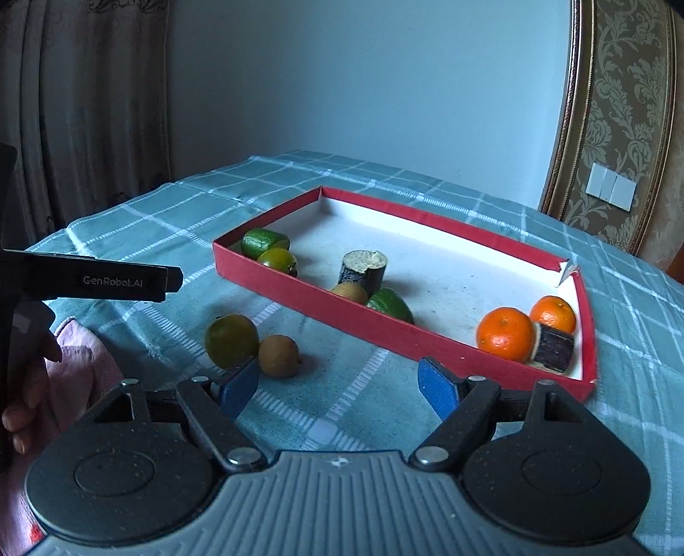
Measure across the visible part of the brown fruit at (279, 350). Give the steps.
Real span ≈ 2.8 cm
Opposite edges: (279, 334), (279, 380)
Span in the image = 380 - 334 = 46 px
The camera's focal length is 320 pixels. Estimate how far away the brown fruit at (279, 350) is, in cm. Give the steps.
Depth = focal length * real span / span in the image = 320 * 2.8 / 46 = 19.5 cm
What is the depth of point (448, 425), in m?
0.07
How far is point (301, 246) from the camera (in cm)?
32.6
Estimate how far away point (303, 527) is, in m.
0.04
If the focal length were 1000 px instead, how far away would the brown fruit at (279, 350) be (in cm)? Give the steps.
Depth = focal length * real span / span in the image = 1000 * 2.8 / 46 = 60.9 cm
